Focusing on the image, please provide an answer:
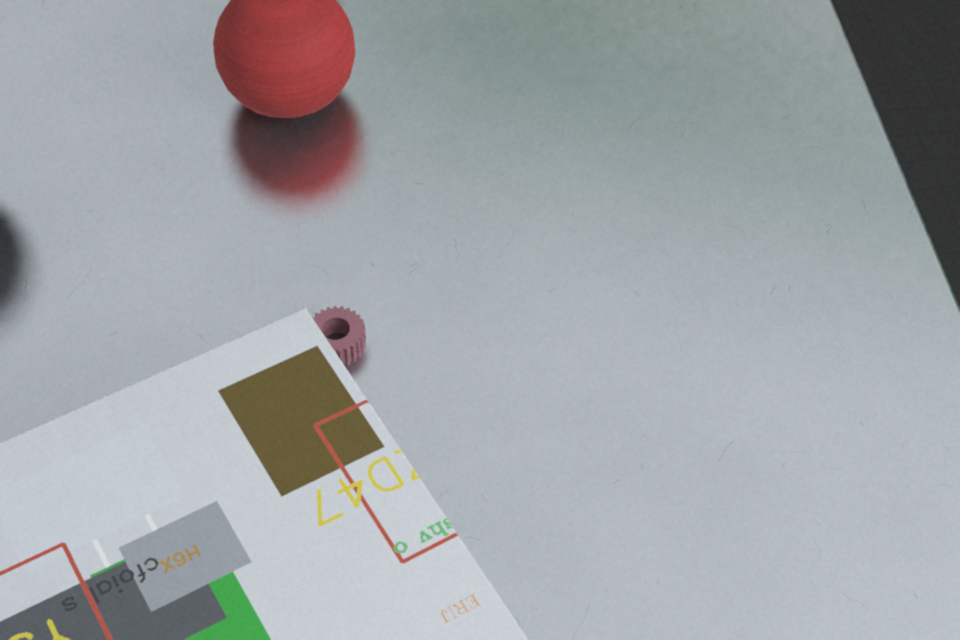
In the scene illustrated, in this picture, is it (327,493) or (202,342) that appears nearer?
(327,493)

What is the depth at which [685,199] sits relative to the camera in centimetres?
69.2

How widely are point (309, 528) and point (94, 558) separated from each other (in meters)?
0.072

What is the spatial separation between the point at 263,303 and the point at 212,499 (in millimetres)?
144

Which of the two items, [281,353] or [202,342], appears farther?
[202,342]

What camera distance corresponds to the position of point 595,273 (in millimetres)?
665

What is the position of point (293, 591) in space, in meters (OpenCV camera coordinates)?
(-0.061, 0.089, 0.504)

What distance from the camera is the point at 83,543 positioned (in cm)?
51.5

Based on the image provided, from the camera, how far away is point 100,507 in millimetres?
523

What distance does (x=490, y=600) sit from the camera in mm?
503

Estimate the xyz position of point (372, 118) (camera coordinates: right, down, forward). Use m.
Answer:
(-0.051, -0.095, 0.722)

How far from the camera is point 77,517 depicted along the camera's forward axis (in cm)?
52.1

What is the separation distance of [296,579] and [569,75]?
32.8 centimetres

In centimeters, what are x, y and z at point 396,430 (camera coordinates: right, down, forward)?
(-3.3, 4.4, 61.3)

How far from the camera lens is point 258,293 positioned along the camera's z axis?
0.656 metres

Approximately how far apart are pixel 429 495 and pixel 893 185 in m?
0.294

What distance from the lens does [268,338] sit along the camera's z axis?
0.569 m

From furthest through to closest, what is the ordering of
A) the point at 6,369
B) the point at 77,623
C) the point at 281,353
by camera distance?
the point at 6,369
the point at 281,353
the point at 77,623

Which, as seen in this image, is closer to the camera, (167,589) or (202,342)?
(167,589)

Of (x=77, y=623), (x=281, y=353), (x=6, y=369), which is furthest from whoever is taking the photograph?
(x=6, y=369)

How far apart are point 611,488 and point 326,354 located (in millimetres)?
125

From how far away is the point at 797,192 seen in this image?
0.696m

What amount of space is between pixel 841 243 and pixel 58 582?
0.365 metres
